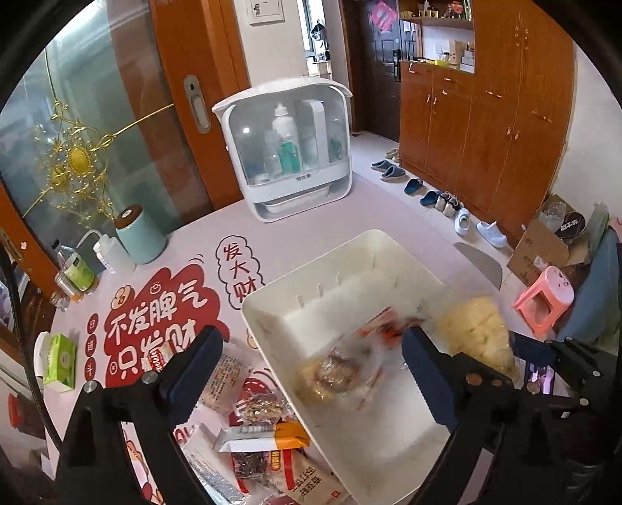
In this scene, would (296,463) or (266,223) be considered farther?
(266,223)

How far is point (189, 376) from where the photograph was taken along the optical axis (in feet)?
0.257

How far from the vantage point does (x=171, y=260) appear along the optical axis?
0.521 meters

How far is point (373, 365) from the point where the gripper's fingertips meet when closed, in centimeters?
18.7

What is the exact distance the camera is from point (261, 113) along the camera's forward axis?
40.3 centimetres

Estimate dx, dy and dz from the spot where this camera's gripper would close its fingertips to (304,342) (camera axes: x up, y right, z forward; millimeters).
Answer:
(-86, -7, 221)

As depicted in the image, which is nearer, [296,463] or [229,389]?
[296,463]

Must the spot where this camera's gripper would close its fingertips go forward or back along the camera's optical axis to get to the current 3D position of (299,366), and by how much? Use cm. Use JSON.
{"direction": "forward", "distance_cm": 19.1}

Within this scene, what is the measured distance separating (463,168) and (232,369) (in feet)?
6.261

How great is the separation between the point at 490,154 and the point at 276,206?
1.569m

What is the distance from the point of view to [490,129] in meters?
1.038

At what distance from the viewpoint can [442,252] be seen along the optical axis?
429 mm

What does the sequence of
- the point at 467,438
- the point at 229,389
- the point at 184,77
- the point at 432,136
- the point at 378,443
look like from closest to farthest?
the point at 467,438, the point at 378,443, the point at 229,389, the point at 184,77, the point at 432,136

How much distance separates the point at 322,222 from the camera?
53.3 centimetres

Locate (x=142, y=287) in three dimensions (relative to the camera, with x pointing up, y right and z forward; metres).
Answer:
(-0.060, -0.405, 0.475)

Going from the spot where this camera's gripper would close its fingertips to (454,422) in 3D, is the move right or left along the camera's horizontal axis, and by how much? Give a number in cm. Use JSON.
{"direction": "right", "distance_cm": 4.7}

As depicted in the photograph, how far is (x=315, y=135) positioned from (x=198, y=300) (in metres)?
0.407

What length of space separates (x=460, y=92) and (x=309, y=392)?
187.4 centimetres

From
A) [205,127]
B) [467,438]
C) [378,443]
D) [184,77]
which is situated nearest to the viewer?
[467,438]

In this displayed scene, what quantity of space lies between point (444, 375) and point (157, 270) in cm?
60.8

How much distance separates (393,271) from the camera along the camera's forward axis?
38.0cm

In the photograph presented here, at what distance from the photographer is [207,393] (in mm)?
273

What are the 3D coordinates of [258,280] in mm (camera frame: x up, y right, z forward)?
(-33, -96, 447)

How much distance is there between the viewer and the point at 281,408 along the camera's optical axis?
266 mm

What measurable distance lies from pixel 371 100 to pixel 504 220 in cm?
226.3

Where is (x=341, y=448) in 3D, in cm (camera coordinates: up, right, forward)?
(-24.0, 4.2, 24.0)

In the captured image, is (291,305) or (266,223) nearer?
(291,305)
